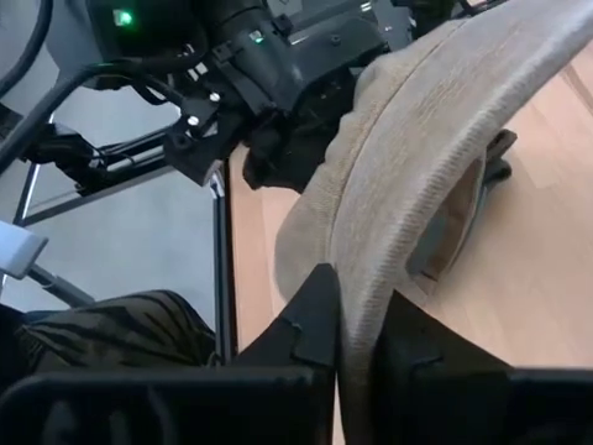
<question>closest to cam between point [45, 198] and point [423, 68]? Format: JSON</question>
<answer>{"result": "point [423, 68]"}</answer>
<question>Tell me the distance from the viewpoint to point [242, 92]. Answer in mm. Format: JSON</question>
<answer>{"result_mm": 247}</answer>
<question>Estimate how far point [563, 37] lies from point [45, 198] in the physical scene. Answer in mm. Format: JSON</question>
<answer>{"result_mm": 2851}</answer>
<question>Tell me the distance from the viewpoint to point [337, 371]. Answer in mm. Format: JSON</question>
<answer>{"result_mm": 80}</answer>
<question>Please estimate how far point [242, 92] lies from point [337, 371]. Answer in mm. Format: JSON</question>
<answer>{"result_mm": 204}</answer>
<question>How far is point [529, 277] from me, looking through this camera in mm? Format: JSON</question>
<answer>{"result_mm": 405}</answer>
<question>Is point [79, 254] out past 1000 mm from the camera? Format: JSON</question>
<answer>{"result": true}</answer>
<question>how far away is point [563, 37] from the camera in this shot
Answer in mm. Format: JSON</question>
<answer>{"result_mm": 65}</answer>
